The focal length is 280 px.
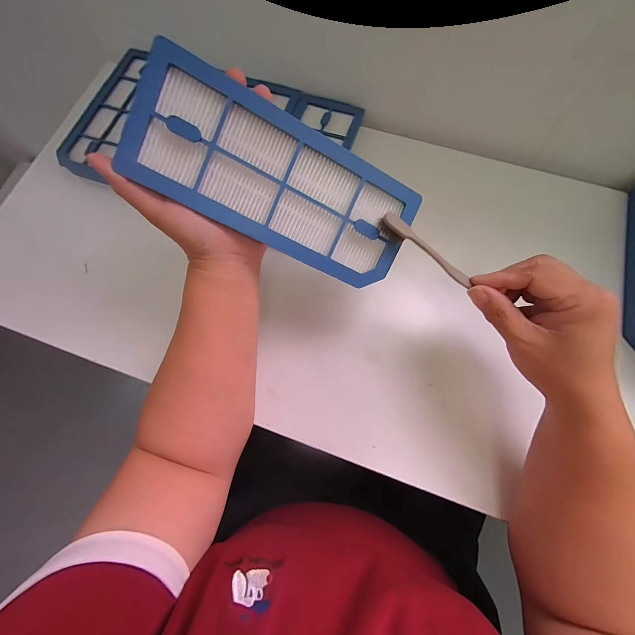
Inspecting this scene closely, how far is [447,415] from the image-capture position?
28.1cm

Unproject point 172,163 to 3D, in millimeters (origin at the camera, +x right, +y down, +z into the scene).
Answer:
(-99, -105, 192)

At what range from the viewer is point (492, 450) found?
0.268m

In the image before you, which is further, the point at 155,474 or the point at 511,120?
the point at 511,120

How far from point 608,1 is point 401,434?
1.366 feet

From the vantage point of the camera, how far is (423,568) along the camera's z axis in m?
0.227

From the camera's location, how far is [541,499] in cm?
21.8

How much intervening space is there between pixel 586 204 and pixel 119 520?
61.6 centimetres

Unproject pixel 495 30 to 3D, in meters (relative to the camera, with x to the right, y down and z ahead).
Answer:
(0.184, -0.297, 0.290)

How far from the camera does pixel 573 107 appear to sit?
294 mm

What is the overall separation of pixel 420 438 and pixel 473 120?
38.0 cm

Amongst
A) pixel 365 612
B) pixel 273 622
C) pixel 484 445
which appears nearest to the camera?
pixel 273 622

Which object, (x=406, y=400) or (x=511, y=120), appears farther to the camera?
(x=511, y=120)

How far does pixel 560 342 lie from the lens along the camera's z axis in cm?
18.4

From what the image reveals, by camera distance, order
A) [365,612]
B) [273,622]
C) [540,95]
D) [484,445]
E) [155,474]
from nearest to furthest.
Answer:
[273,622]
[365,612]
[155,474]
[484,445]
[540,95]

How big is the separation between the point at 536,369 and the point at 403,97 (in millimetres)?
363

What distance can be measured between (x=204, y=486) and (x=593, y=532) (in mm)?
277

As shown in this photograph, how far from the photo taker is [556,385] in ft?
0.631

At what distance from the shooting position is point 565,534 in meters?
0.200

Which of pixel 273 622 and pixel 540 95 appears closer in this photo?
pixel 273 622

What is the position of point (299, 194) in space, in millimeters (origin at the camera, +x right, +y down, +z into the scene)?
(-14, -93, 212)

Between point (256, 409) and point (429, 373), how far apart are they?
0.182m

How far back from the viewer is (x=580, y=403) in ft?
0.609
